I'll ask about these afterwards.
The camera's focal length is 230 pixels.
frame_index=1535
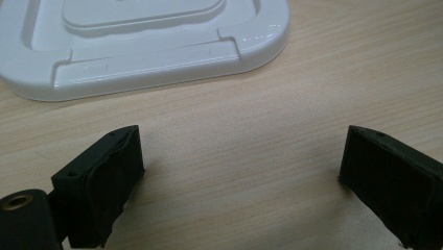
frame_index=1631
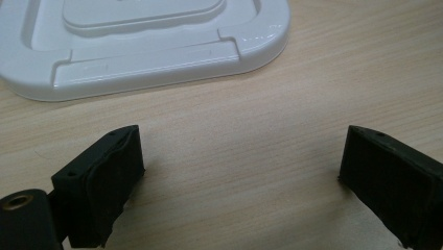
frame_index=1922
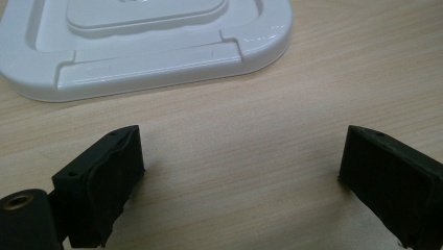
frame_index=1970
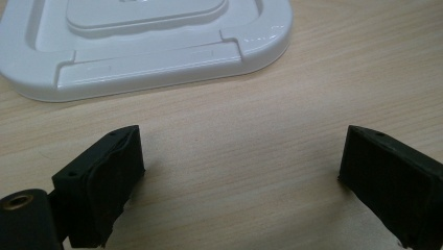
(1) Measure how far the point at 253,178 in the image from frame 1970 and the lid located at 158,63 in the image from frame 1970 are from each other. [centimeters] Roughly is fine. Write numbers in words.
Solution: eight centimetres
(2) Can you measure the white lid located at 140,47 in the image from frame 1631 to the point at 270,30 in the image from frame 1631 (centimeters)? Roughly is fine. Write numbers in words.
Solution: seven centimetres
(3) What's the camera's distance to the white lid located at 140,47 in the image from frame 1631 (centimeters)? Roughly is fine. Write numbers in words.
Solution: thirteen centimetres
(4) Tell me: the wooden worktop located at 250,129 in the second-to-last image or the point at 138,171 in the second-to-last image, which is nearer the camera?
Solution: the point at 138,171 in the second-to-last image
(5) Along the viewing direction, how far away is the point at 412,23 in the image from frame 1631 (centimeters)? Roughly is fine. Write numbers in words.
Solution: fifteen centimetres
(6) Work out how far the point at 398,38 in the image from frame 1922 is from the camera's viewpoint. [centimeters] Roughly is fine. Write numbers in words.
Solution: fourteen centimetres
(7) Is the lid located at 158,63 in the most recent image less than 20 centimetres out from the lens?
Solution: yes
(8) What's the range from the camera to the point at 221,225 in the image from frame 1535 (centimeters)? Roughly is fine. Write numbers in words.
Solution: nine centimetres
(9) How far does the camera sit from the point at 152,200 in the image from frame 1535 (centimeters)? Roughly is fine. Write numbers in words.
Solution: ten centimetres
